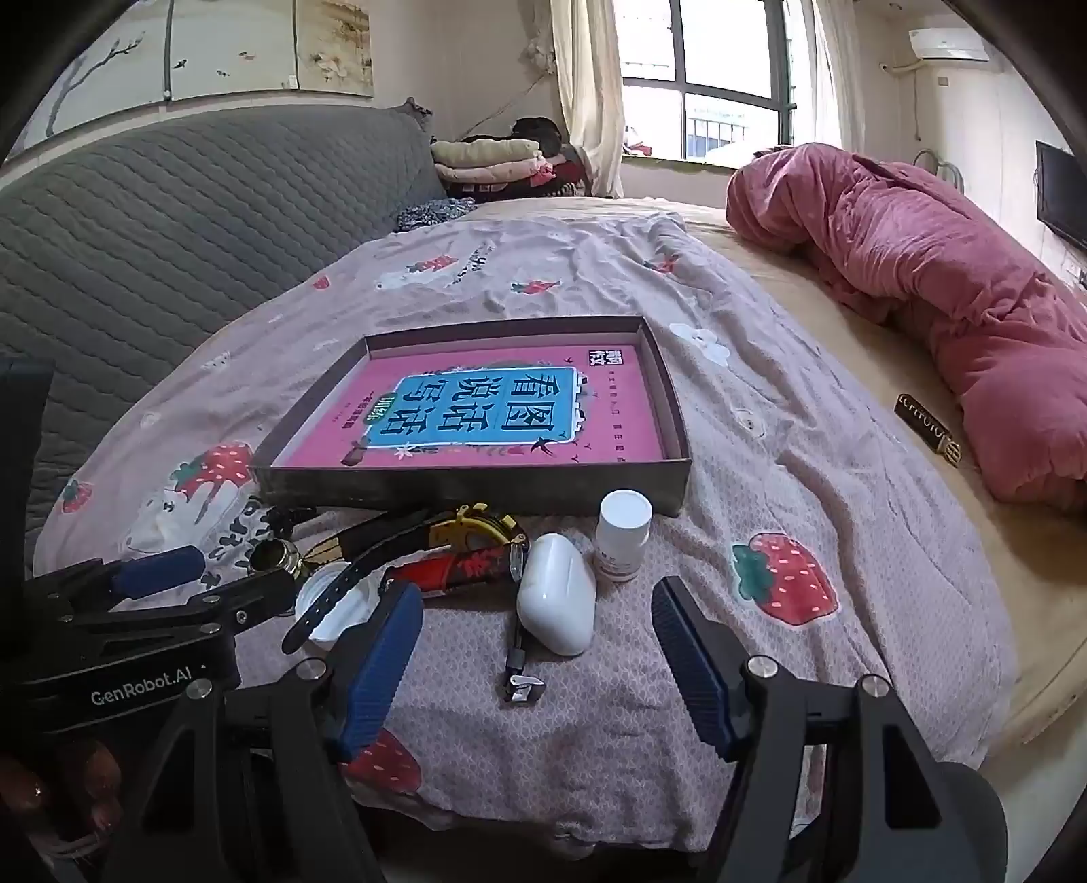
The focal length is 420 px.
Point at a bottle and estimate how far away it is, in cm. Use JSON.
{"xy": [624, 536], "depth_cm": 19.5}
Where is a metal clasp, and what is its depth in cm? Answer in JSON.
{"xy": [522, 682], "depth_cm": 15.8}
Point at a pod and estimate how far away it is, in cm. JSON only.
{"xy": [557, 594], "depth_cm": 17.7}
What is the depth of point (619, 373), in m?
0.357
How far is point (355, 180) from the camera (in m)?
1.003
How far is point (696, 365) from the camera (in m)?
0.354
